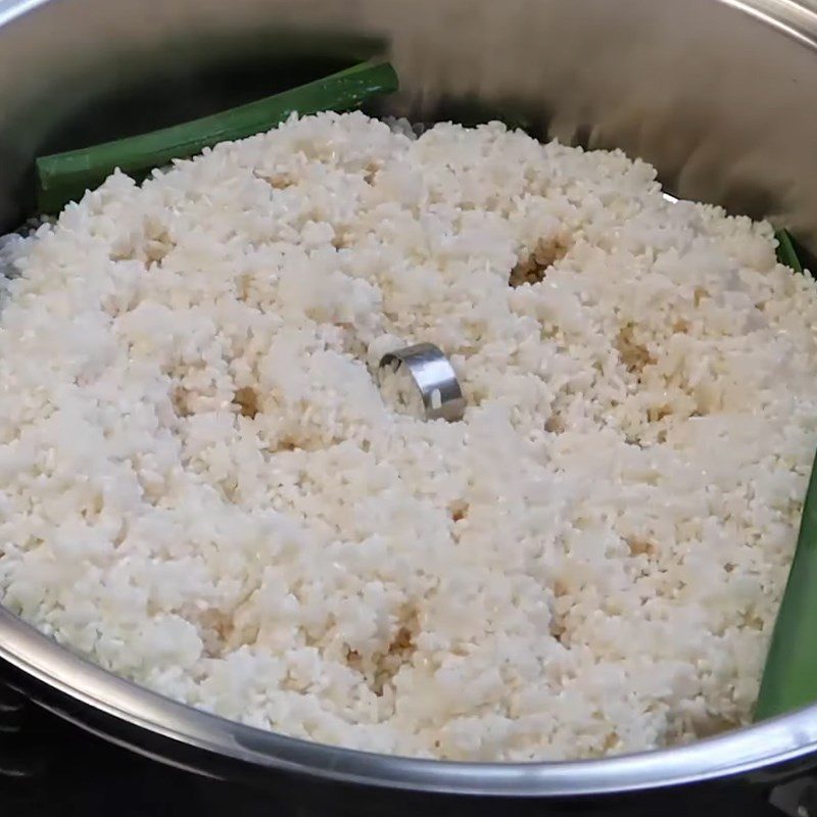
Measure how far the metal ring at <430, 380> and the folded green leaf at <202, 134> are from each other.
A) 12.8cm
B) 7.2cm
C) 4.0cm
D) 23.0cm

A)

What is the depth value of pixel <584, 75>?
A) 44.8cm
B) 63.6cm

B)

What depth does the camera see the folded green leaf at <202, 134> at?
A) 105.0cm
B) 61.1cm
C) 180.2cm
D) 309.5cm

B)

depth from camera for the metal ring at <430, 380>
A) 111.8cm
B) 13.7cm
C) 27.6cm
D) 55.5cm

D)

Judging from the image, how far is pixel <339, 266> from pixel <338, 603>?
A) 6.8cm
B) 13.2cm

B)

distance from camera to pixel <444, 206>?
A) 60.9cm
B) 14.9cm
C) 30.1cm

A)

